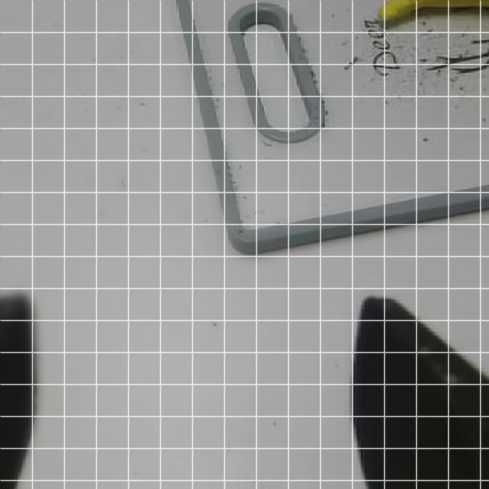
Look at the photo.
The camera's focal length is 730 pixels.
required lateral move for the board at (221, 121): Right
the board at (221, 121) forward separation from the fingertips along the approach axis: 12 inches
